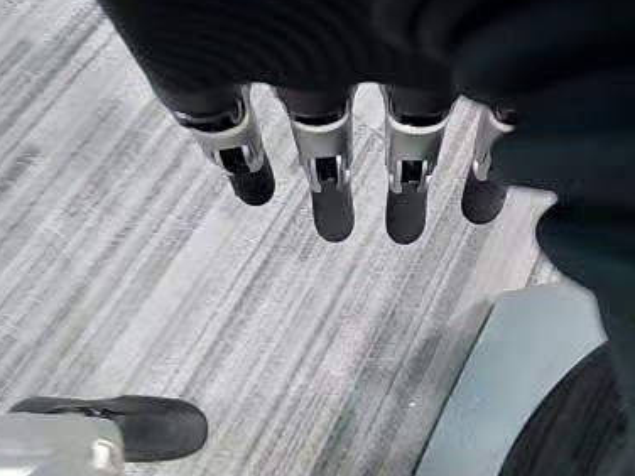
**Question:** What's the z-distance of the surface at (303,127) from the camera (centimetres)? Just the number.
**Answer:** 15

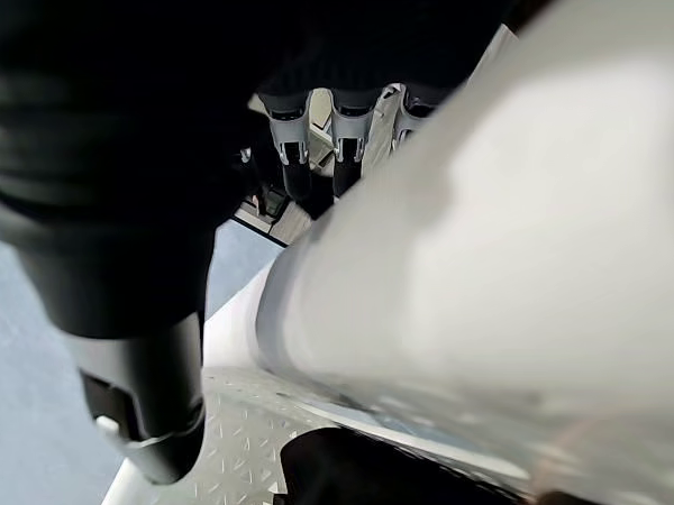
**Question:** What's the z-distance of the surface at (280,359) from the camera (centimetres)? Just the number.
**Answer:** 10

